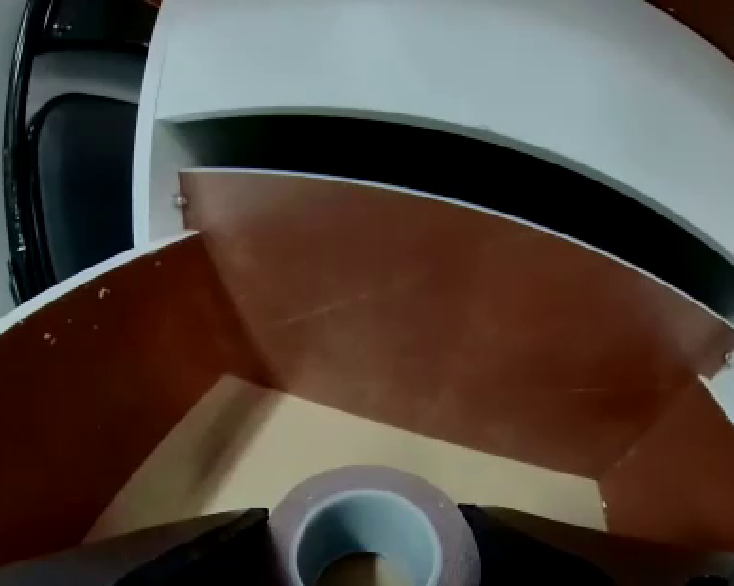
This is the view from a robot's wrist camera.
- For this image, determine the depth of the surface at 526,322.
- The camera is 4.6 inches from the surface at 526,322.
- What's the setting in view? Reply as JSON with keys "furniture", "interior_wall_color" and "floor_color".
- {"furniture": "open drawer", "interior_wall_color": "reddish brown", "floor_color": "beige"}
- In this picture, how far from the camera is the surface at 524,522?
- It's 2.1 inches away.
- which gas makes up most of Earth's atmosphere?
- Nitrogen
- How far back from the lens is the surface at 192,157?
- 5.2 inches.
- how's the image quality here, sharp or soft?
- It's a bit soft and grainy, with dark shadowy areas.
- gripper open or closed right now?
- Partly open, fingers around a ring-shaped roll
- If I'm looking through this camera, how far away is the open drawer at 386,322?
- Its depth is about 5.3 inches.
